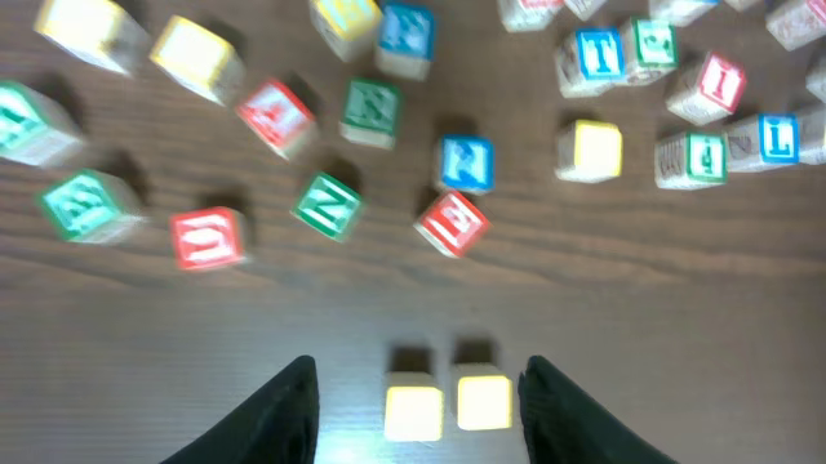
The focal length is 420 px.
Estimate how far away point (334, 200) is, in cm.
24.1
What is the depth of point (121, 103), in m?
0.255
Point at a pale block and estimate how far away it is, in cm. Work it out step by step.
Position in the image: (414, 406)
Opposite edges: (386, 407), (443, 407)
Size in the image = 443 - 386 = 57 px
True size ≈ 3.3 cm
Distance = focal length × true size / size in the image = 420 × 3.3 / 57 = 24.3 cm
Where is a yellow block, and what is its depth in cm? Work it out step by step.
Position in the image: (598, 147)
Opposite edges: (597, 172), (600, 123)
Size in the image = √((600 - 597)² + (172 - 123)²) = 49 px
True size ≈ 3.2 cm
Distance = focal length × true size / size in the image = 420 × 3.2 / 49 = 27.4 cm
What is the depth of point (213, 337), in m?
0.256
